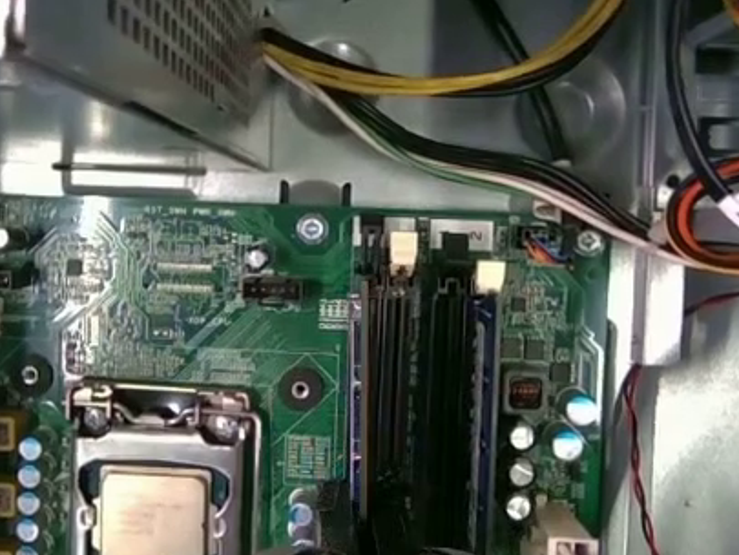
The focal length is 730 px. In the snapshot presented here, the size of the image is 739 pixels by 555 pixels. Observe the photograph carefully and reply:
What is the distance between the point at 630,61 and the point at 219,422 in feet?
0.49

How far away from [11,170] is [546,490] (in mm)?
169

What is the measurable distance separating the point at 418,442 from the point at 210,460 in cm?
5.5

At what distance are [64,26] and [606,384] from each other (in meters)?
0.18

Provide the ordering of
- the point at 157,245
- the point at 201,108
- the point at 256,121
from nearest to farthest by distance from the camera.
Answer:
1. the point at 201,108
2. the point at 256,121
3. the point at 157,245

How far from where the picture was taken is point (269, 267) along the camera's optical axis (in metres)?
0.19

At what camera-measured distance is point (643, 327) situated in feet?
0.66

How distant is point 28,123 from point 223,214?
95mm

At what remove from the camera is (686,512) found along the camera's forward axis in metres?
0.21

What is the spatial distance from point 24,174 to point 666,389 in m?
0.19

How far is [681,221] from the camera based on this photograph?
0.17m

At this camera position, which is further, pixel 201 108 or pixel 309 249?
pixel 309 249

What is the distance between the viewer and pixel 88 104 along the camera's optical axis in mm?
77

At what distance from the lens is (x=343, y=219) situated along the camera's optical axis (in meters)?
0.19

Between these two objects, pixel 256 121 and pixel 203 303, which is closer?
pixel 256 121

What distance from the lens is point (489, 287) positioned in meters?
0.18

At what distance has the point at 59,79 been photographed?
2.44 inches

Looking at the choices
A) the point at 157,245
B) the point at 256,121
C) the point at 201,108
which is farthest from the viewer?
the point at 157,245

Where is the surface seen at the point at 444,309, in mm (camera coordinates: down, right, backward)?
(8, 19, -189)

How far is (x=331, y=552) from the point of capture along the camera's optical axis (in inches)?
4.40

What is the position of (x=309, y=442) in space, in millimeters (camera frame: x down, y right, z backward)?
(44, -16, -197)

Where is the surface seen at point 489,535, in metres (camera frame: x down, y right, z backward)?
(0.064, 0.030, -0.187)
